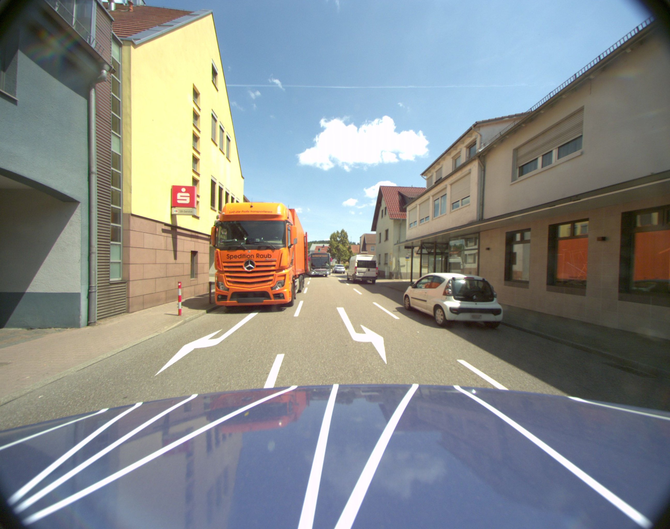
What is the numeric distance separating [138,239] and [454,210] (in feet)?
47.4

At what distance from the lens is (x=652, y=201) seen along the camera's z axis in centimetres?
514

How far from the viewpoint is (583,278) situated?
7009 millimetres

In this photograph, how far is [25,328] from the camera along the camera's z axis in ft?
17.5

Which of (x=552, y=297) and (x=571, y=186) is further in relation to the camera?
(x=552, y=297)

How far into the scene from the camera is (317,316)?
304 inches

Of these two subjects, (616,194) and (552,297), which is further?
(552,297)

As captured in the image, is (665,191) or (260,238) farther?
(260,238)

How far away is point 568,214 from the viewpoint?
642 centimetres

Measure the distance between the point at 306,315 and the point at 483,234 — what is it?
8.92 meters

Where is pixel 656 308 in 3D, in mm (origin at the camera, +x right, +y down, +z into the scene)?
(6951, 885, 5108)

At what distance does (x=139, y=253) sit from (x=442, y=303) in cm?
918

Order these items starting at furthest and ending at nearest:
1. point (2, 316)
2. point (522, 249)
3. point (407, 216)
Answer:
point (407, 216)
point (522, 249)
point (2, 316)

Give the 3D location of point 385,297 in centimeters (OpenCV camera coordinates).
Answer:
(264, 168, 1281)

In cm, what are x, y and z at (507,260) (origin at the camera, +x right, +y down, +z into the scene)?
(689, -27, 949)

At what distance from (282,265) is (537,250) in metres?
8.68

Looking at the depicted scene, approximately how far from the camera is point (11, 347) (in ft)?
15.3

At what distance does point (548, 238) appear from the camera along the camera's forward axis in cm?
767

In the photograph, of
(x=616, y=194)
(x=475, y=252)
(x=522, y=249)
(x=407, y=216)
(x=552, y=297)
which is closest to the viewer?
(x=616, y=194)

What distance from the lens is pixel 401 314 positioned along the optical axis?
8472 millimetres

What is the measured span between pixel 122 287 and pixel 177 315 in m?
1.64

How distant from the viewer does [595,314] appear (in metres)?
6.28

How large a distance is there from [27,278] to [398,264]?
24808 mm
